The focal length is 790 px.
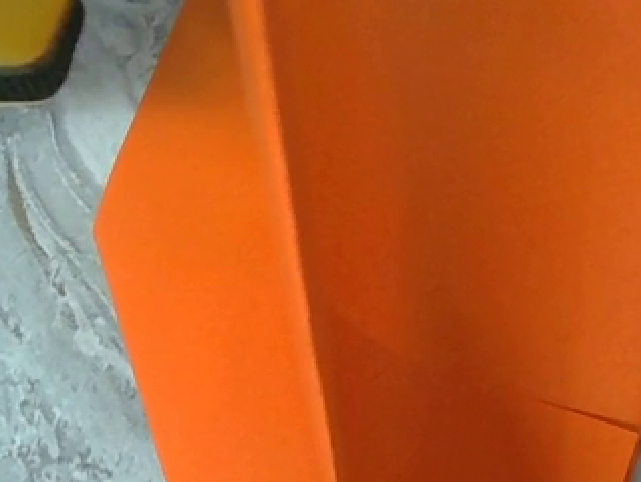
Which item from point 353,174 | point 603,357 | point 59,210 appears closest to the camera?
point 603,357

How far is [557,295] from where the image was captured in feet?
0.33

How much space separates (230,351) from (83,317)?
31mm

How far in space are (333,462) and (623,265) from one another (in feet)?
0.15

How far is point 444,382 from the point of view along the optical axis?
0.10m

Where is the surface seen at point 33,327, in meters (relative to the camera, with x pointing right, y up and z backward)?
(-0.049, -0.015, -0.137)

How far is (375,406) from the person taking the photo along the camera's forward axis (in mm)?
105

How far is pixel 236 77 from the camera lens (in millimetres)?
136

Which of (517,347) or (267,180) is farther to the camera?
(267,180)

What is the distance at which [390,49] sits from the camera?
12.3 centimetres

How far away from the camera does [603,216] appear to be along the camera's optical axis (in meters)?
0.10

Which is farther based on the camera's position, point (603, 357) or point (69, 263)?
point (69, 263)

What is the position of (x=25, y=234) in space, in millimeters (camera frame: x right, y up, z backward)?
(-53, 1, -145)

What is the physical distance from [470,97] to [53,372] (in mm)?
80

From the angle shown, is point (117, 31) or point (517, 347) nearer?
point (517, 347)

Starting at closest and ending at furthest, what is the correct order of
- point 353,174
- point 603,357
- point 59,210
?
point 603,357, point 353,174, point 59,210

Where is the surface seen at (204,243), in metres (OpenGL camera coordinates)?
(-0.018, -0.001, -0.127)

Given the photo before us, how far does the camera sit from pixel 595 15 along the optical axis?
0.11 metres

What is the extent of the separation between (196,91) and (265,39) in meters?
0.01

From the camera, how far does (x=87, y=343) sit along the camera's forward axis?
131mm

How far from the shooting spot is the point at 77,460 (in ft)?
0.41

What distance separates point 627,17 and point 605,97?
0.01 m

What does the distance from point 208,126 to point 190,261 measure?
2.4 cm
